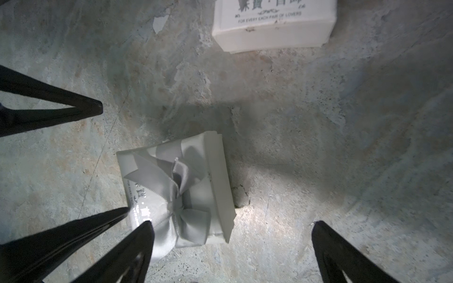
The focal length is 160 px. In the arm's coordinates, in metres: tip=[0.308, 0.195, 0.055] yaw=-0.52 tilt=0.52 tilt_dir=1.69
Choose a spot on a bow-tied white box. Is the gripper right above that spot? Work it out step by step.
Bow-tied white box: at (176, 181)
Spot straight below the gripper: (250, 196)
Offset right in the image: about -0.039 m
Offset up in the image: about 0.024 m
Image right, in the arm's axes = (cos(yaw), sin(yaw)) = (cos(-0.52), sin(-0.52)) = (0.868, -0.497)
Image up, in the arm's axes = (-sin(yaw), cos(yaw)) = (0.497, 0.868)
Move = offset right * image right + offset up * image up = -0.039 * (0.868, -0.497) + 0.024 * (0.497, 0.868) = (-0.022, 0.040) m
New position = tip + move = (0.308, 0.195) + (-0.022, 0.040) = (0.286, 0.235) m
Length of the move = sqrt((-0.022)^2 + 0.040^2) = 0.046 m
Lined up (within 0.02 m)? 0.046 >= 0.02, so no
